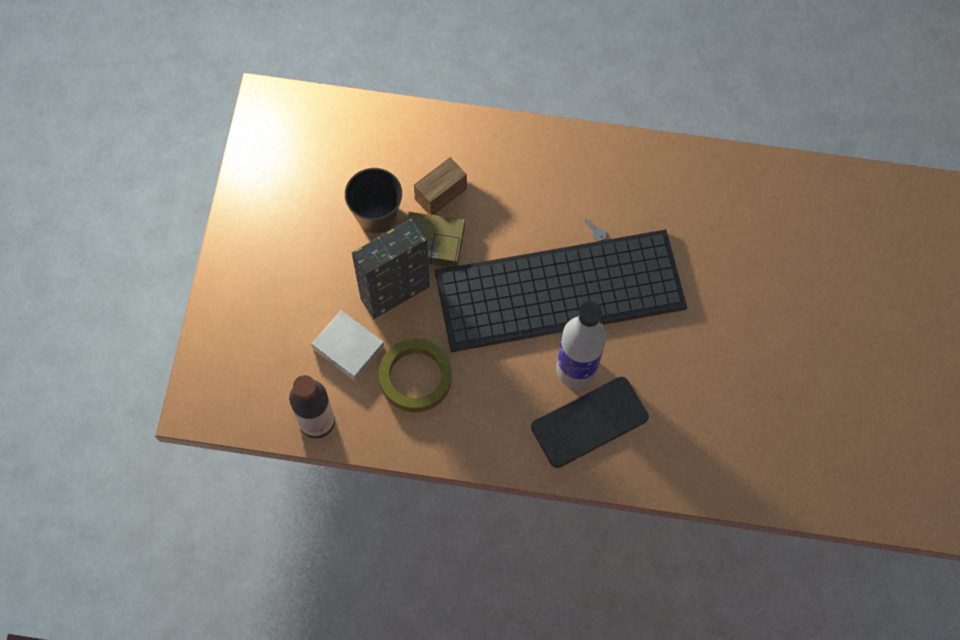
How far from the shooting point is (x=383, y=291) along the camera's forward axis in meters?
1.92

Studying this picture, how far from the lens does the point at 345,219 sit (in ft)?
6.71

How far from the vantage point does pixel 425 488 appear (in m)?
2.69

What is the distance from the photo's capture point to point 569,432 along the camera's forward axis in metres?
1.92

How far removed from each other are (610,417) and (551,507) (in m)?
0.78

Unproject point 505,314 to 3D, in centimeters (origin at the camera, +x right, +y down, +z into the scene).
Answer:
(3.8, -0.8, 197.6)

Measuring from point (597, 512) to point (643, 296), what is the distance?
0.80m

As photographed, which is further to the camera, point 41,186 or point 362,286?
point 41,186

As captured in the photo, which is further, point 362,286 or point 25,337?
point 25,337

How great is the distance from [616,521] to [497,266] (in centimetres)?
85.7

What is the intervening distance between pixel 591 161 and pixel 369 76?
1071 mm

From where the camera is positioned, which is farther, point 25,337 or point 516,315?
point 25,337

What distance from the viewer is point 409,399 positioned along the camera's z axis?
192.0cm

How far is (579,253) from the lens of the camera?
2.01 meters

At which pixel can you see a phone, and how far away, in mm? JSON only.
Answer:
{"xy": [589, 422], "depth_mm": 1928}

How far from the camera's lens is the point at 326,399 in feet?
5.98

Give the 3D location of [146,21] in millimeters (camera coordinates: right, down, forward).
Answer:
(-764, -683, 3067)

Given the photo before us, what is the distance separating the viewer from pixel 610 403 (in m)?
1.94
